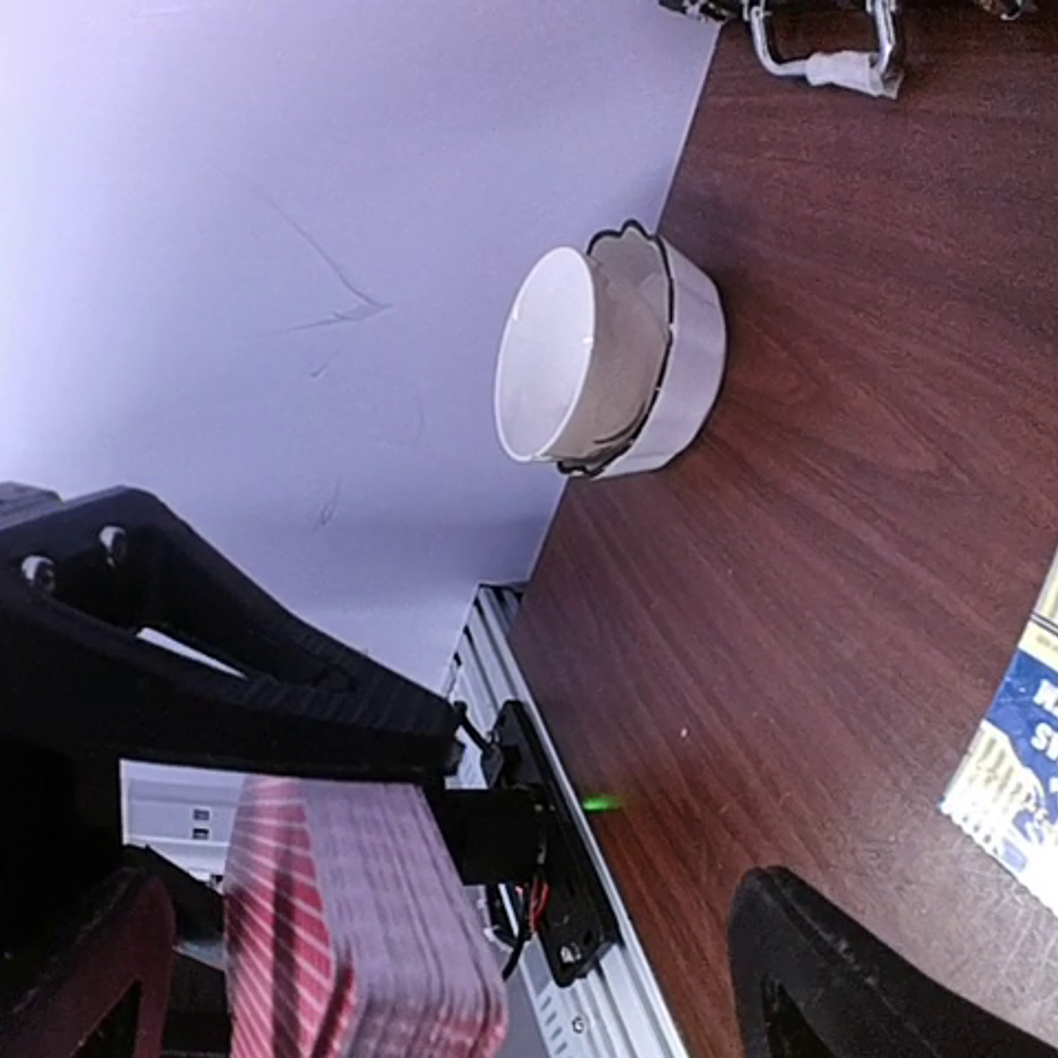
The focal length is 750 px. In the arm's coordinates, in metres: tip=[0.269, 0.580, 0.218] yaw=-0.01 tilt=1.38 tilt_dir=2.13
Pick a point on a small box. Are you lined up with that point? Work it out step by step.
Small box: at (1041, 783)
Going straight down, the gripper lands at: (450, 924)
Offset right in the picture ≈ -0.004 m
Offset up in the picture ≈ 0.015 m
Picture right, in the arm's axes = (cos(yaw), sin(yaw)) = (cos(-0.01), sin(-0.01)) = (1.000, -0.010)
Picture up, in the arm's axes = (-sin(yaw), cos(yaw)) = (0.010, 1.000)
Move = offset right × picture right + offset up × picture up = -0.004 × (1.000, -0.010) + 0.015 × (0.010, 1.000) = (-0.004, 0.015) m
Goal = tip + move = (0.269, 0.580) + (-0.004, 0.015) = (0.265, 0.595) m
Distance to move = √((-0.004)² + 0.015²) = 0.016 m
Lined up (within 0.02 m)? 0.016 < 0.02, so yes
